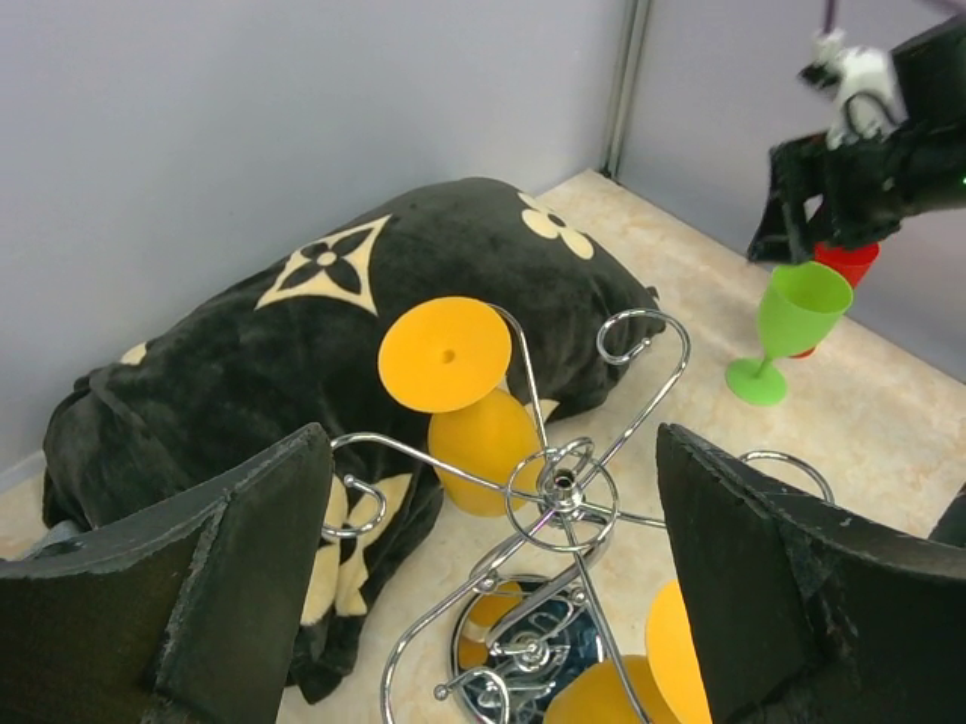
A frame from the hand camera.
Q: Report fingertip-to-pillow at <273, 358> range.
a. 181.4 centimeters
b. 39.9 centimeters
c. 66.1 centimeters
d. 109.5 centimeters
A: b.
